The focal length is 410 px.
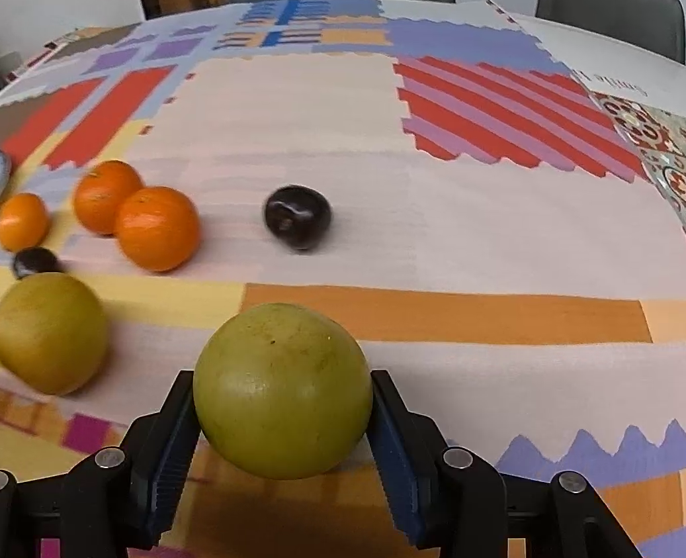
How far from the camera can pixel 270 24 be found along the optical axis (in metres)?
0.421

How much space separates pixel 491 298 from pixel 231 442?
0.124 metres

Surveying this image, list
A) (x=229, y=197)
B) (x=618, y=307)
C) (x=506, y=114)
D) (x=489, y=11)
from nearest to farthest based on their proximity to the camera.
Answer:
(x=618, y=307) → (x=229, y=197) → (x=506, y=114) → (x=489, y=11)

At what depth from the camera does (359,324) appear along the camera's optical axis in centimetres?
16.1

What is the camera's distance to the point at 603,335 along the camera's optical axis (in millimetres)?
156

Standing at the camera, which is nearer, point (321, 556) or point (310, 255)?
point (321, 556)

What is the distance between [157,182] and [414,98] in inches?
7.55

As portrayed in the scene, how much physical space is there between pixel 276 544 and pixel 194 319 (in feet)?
0.313

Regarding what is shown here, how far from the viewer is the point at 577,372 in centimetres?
14.6

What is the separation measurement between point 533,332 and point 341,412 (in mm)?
106

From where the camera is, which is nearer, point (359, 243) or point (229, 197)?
point (359, 243)

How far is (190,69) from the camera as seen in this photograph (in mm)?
337

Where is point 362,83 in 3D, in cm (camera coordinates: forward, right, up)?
(30.0, 1.9, 15.5)

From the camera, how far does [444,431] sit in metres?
0.134

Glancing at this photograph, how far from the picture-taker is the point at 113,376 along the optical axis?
143mm

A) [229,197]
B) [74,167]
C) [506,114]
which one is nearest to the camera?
[229,197]

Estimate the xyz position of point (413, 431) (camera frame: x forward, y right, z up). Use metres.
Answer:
(0.085, 0.016, -0.034)

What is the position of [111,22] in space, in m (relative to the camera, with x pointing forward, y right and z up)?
(1.237, -0.914, 1.073)

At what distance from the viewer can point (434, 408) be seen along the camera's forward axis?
13.9 cm

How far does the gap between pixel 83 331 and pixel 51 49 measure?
5.506 ft

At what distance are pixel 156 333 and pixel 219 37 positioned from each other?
39.6 cm

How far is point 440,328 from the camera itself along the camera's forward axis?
0.160 metres

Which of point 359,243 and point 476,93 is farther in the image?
point 476,93
